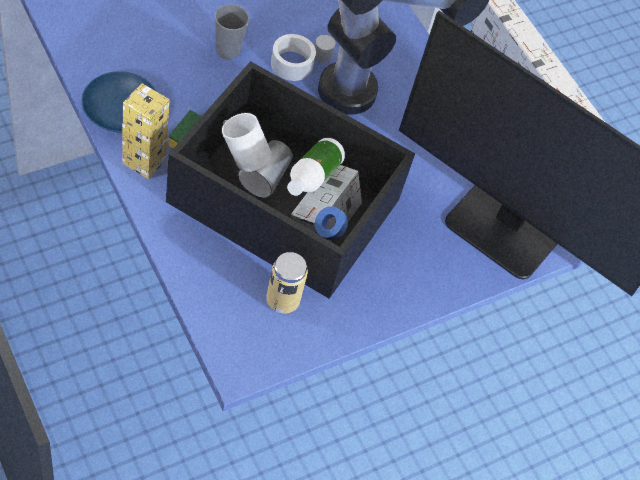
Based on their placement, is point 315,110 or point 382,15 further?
point 382,15

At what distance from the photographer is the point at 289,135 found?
2608 mm

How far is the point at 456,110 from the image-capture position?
7.972ft

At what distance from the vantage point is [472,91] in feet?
7.751

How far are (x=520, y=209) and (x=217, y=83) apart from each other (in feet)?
2.404

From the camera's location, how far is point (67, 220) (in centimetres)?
353.3

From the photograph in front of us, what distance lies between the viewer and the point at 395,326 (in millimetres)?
2421

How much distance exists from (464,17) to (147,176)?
2.525 feet

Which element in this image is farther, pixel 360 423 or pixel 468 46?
pixel 360 423

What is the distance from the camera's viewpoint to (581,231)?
7.945 ft

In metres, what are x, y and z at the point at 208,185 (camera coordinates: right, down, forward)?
(-0.220, -0.107, 2.365)

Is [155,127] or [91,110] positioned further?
[91,110]

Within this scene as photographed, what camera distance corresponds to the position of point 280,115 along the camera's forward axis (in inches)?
101.31

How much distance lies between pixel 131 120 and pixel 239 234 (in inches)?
12.37

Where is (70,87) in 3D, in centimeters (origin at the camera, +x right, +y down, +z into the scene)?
(-54.6, -33.3, 262.5)

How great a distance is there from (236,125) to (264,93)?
12.3 cm

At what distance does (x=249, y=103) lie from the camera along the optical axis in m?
2.601

